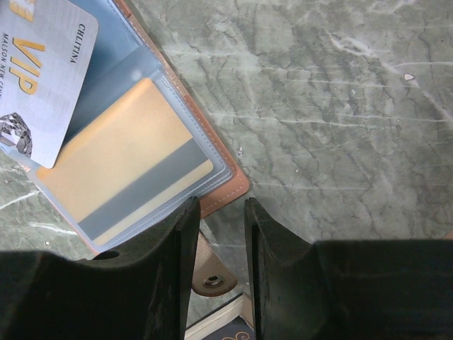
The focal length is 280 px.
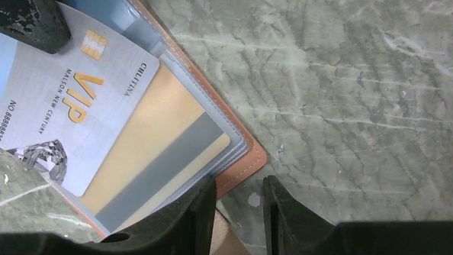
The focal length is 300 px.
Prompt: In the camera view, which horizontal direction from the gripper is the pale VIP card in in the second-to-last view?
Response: Left.

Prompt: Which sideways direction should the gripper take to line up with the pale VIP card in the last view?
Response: Left.

